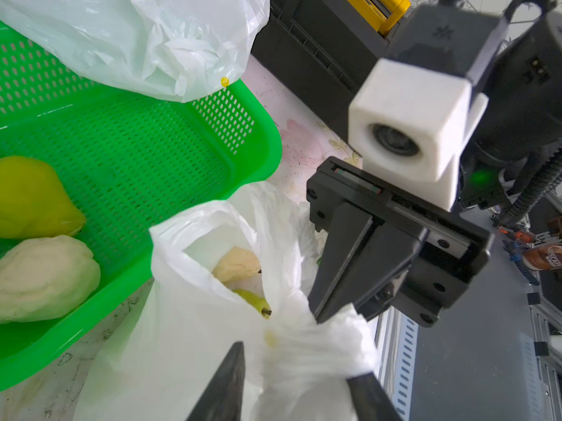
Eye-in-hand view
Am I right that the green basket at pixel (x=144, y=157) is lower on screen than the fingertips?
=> no
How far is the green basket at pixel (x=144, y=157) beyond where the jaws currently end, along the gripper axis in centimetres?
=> 28.7
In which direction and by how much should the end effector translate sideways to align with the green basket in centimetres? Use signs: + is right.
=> -20.1
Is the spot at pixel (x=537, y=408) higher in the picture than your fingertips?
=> no
